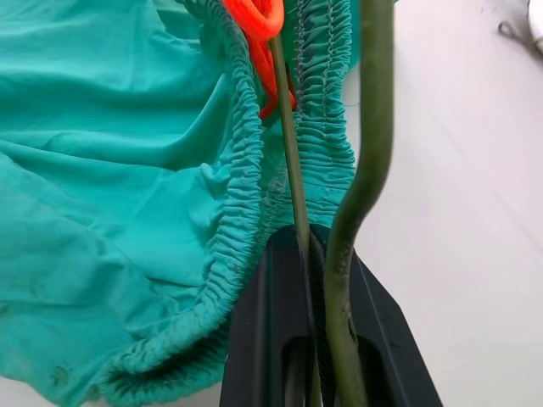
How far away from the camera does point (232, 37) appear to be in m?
0.109

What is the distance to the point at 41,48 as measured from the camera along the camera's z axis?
7.46 inches

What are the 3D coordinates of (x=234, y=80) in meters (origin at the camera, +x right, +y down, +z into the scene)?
(-0.011, -0.040, 0.107)

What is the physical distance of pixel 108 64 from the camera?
18.8 centimetres

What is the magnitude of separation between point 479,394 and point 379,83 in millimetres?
207

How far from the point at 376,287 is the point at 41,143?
16.7cm

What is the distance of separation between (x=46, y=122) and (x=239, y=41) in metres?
0.126

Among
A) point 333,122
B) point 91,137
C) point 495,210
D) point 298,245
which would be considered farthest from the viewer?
point 495,210

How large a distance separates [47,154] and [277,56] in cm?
11.8

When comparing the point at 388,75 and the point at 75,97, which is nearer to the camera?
the point at 388,75

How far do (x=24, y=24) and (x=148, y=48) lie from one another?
0.081 metres

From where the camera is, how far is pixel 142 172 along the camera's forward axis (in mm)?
145

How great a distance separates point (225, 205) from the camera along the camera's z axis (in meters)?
0.097

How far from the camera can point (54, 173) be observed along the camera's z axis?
5.87 inches

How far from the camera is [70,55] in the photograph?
0.189m

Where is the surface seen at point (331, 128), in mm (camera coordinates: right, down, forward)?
(22, -26, 114)

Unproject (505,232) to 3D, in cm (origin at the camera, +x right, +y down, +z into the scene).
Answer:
(18.4, 2.3, 25.5)

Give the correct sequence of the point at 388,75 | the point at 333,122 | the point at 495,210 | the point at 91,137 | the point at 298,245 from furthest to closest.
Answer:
the point at 495,210, the point at 91,137, the point at 333,122, the point at 298,245, the point at 388,75

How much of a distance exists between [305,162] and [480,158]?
24.7cm

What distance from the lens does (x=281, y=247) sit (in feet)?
0.253

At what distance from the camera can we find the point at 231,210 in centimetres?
9.3

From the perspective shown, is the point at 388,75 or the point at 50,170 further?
the point at 50,170

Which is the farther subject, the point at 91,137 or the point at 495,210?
the point at 495,210
